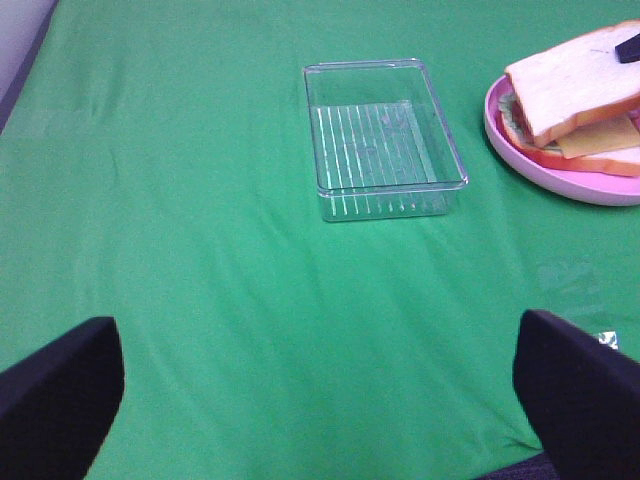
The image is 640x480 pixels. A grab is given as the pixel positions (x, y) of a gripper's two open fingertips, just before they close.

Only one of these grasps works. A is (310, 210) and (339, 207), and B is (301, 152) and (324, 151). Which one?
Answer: B

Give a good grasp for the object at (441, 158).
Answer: [[415, 141], [458, 142]]

